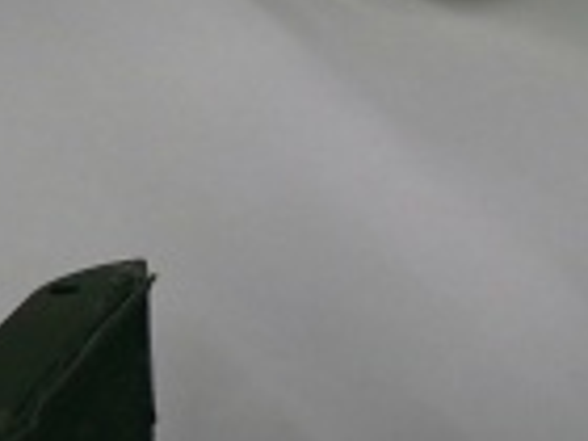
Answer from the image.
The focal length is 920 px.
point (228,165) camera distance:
16.0 centimetres.
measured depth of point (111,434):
8.2 centimetres.
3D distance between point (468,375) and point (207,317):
4.0 centimetres.
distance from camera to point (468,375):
13.6 centimetres.
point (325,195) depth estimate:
15.7 centimetres.
